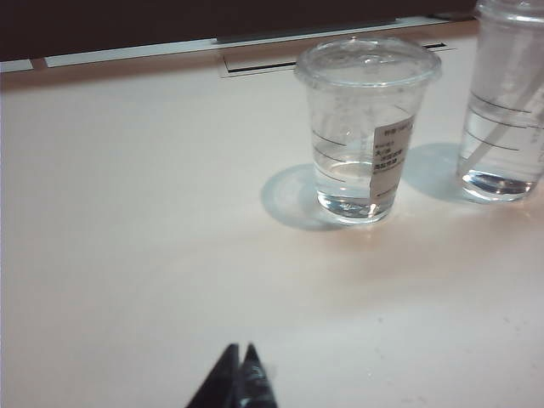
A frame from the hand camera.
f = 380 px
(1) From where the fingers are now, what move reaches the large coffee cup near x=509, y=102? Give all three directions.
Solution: Right: 6.7 inches, then up: 0.4 inches, then forward: 8.4 inches.
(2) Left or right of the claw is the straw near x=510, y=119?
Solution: Right.
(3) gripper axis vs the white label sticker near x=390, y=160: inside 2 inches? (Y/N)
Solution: N.
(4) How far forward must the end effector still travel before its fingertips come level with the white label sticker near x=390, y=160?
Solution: 7.4 inches.
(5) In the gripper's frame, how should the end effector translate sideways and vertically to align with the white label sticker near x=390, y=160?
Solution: Right: 3.4 inches, then down: 1.0 inches.
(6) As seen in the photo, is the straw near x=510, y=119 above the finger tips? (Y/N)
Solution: Y.
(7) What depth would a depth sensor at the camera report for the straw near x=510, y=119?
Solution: 11.1 inches.
